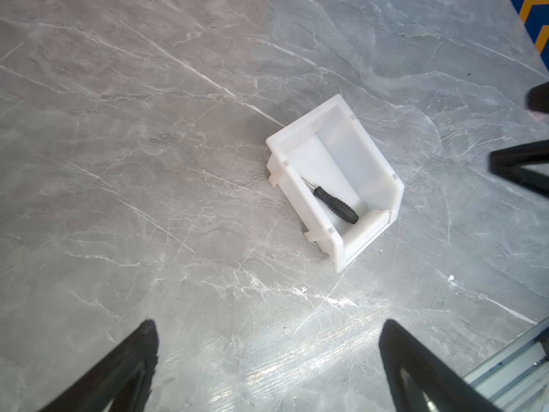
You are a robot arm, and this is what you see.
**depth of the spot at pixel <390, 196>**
30.1 centimetres

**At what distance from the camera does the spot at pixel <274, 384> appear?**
29.1 centimetres

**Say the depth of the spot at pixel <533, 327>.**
37.5 centimetres

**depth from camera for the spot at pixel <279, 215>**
33.3 centimetres

